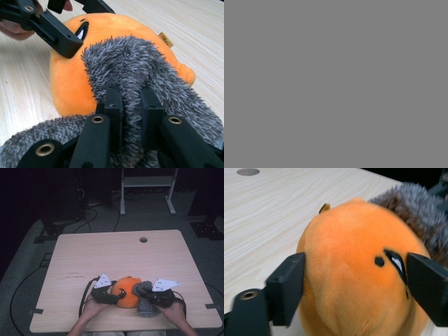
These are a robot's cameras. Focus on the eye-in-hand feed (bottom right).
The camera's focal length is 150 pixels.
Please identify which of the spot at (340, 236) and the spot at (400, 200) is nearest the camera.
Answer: The spot at (340, 236)
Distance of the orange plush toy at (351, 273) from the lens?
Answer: 7.5 cm
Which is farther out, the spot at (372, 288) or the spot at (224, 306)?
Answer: The spot at (224, 306)
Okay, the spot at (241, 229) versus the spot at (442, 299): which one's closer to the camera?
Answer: The spot at (442, 299)
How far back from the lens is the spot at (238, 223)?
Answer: 24.6 cm
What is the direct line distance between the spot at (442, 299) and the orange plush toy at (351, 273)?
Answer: 4.2 cm
